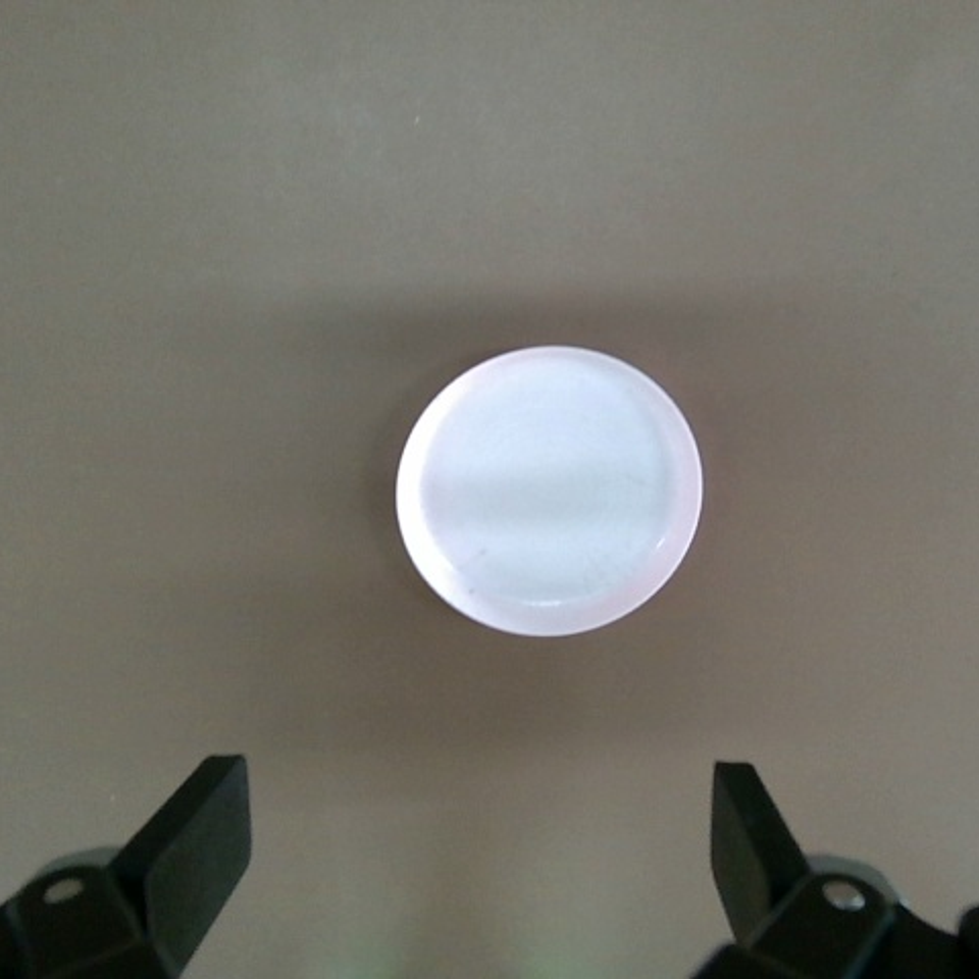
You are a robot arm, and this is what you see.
The pink plate at <549, 492> is approximately 185 mm in width.
